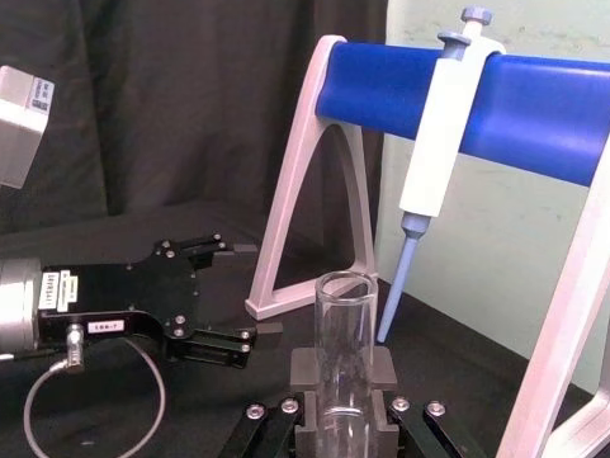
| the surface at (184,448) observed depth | 0.357 m |
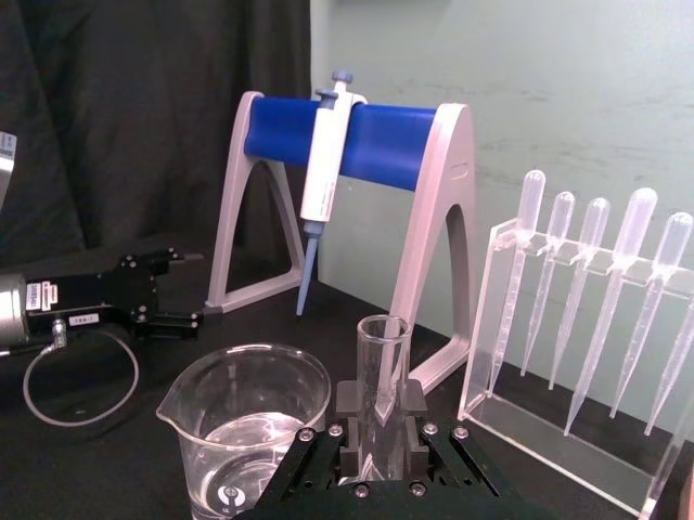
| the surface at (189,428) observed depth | 0.257 m |
